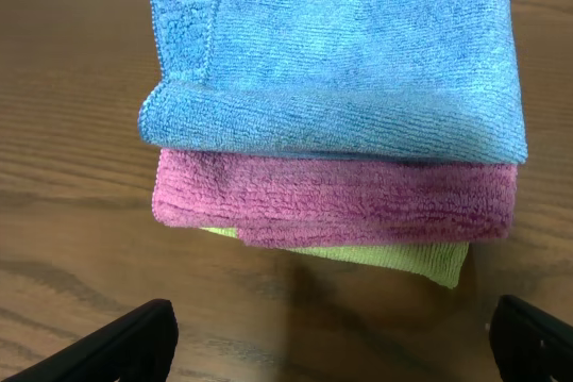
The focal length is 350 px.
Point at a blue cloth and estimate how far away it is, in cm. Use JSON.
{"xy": [356, 79], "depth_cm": 14.2}
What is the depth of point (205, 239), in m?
0.197
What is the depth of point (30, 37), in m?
0.286
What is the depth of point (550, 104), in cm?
22.0
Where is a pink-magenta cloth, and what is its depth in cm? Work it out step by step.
Location: (295, 202)
Edges: (153, 195), (512, 211)
Apparent span = √((512 - 153)² + (211 - 195)²) = 359 px
Actual span ≈ 15.2 cm
Depth = focal length × actual span / apparent span = 350 × 15.2 / 359 = 14.8 cm
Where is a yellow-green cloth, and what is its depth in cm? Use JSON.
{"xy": [434, 261], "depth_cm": 16.1}
